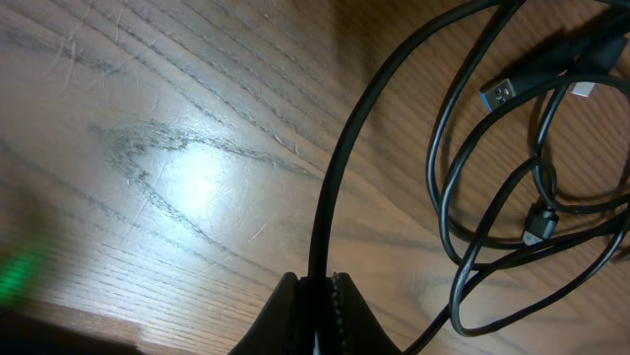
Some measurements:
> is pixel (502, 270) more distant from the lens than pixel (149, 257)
yes
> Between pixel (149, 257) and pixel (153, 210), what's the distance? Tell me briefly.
The actual distance between pixel (149, 257) and pixel (153, 210) is close to 1.4 inches.
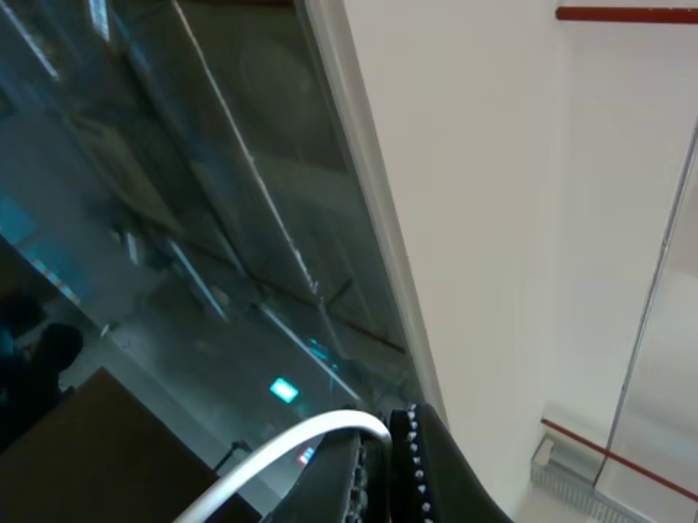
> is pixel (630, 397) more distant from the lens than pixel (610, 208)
yes
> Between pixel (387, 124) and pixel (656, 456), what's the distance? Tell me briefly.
The actual distance between pixel (387, 124) and pixel (656, 456) is close to 108.7 inches.
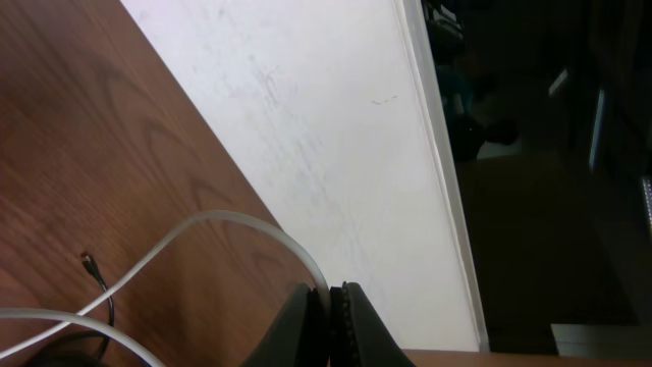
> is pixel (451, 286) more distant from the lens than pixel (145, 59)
yes
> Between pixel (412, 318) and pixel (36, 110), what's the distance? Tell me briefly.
The actual distance between pixel (412, 318) and pixel (36, 110) is close to 35.6 inches.
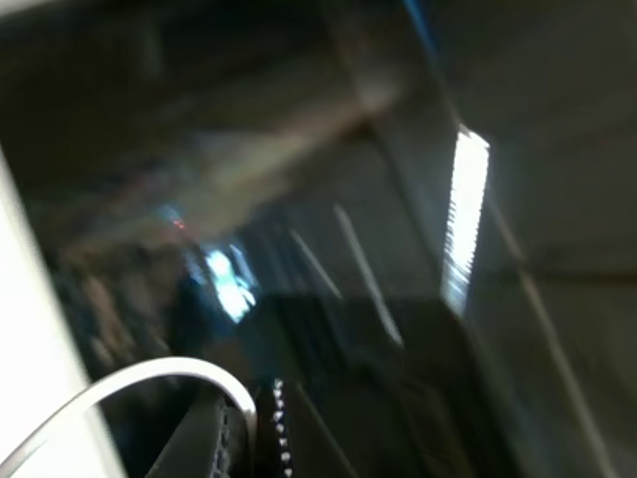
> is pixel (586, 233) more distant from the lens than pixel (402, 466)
no
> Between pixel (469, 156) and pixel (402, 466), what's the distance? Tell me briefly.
The actual distance between pixel (469, 156) and pixel (402, 466) is close to 60.7 inches.
